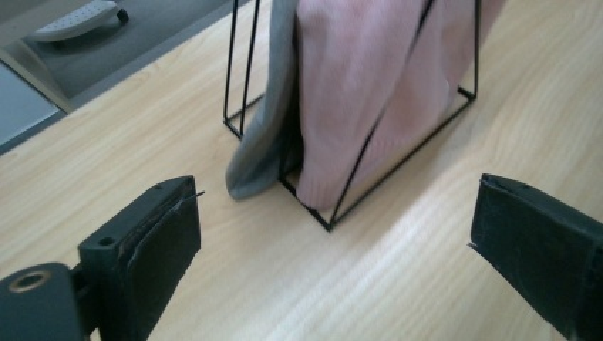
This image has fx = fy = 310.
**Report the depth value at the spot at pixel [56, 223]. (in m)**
0.28 m

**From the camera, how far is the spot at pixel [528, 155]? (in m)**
0.25 m

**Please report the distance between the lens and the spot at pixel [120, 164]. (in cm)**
31 cm

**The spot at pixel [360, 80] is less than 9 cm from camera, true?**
no

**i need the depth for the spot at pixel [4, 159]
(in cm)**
34 cm

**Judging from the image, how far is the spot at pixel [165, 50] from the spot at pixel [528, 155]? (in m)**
1.47 m

